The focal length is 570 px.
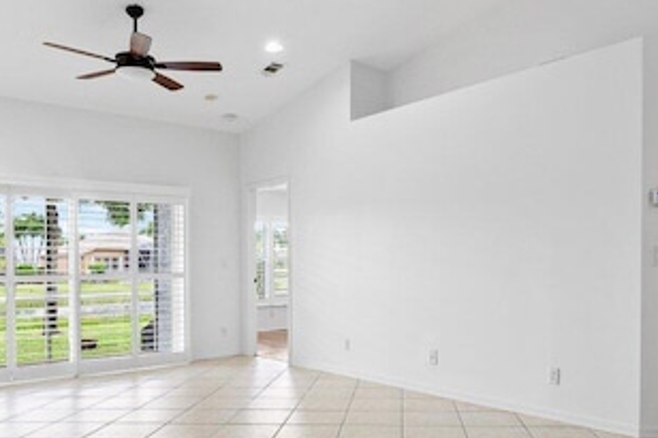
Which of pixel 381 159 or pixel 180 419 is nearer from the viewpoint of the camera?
pixel 180 419

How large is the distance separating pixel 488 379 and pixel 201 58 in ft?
13.1

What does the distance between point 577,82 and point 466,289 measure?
6.03 feet

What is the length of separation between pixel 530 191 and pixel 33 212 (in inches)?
199

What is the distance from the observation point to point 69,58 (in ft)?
18.1

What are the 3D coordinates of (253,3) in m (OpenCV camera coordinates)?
(-0.58, -1.70, 4.86)

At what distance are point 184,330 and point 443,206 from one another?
3.76m

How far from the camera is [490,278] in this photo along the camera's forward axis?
461cm

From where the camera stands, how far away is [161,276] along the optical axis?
702 centimetres

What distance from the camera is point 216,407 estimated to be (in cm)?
475

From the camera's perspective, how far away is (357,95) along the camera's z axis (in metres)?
6.21

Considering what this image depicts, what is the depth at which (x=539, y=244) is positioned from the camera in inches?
168

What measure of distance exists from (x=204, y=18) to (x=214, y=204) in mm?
2934

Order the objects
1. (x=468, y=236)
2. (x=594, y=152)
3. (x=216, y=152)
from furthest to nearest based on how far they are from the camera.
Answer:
1. (x=216, y=152)
2. (x=468, y=236)
3. (x=594, y=152)

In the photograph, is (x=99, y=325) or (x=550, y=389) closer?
(x=550, y=389)

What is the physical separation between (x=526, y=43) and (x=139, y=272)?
4.85 metres

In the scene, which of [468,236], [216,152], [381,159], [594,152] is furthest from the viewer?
[216,152]

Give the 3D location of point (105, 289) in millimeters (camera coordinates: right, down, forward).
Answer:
(-2498, 838, 6606)

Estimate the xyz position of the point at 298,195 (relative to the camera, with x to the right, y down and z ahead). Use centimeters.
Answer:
(-34, -24, 681)

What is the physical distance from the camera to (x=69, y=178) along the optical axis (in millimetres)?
6463

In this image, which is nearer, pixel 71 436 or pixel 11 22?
pixel 71 436

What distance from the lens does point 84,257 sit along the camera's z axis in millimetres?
6503

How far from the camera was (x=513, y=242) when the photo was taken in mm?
4452
